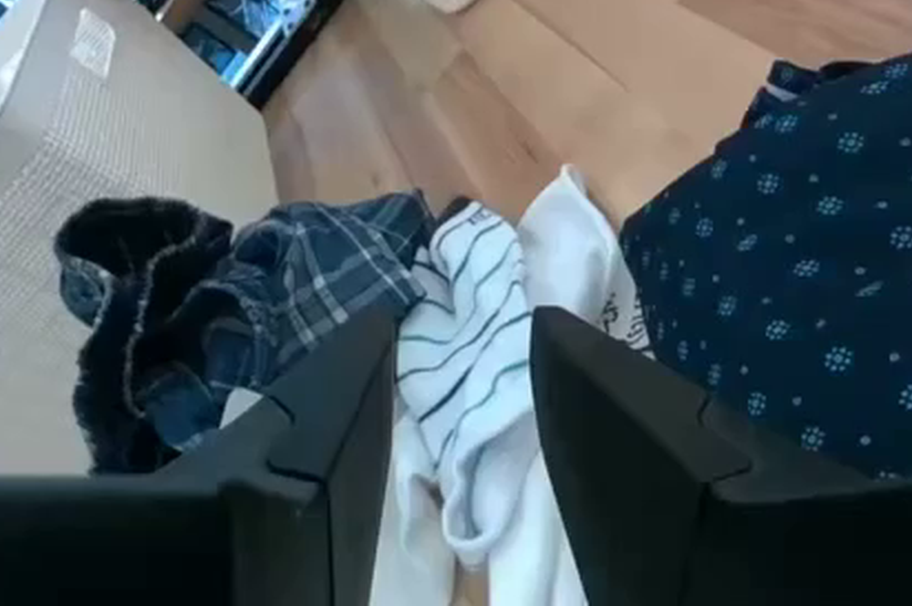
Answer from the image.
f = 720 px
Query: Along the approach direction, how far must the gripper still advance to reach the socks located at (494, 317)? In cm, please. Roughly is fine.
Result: About 17 cm.
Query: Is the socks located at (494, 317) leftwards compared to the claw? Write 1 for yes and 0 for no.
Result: 0
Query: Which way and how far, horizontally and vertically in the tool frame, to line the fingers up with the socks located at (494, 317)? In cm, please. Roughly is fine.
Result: 3 cm to the right, then 9 cm down.
